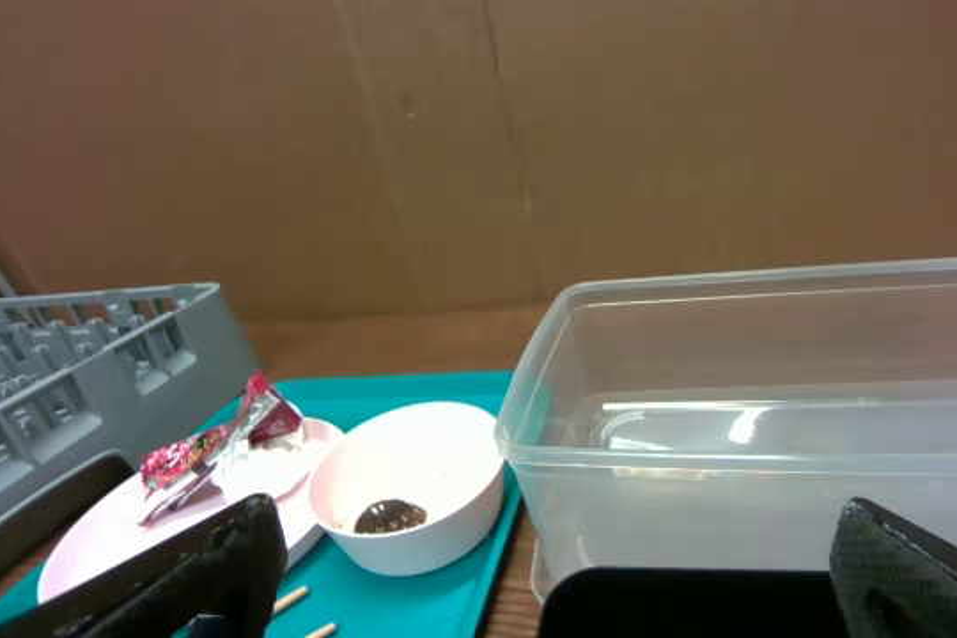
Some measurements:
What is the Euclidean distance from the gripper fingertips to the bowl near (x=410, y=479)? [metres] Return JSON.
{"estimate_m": 0.304}
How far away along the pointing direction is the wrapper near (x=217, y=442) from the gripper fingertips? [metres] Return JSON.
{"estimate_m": 0.247}
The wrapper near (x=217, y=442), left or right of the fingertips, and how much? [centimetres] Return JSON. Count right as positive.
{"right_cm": -23.3}
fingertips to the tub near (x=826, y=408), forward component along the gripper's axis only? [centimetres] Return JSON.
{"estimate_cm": 26.4}
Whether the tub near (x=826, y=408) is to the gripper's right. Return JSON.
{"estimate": true}
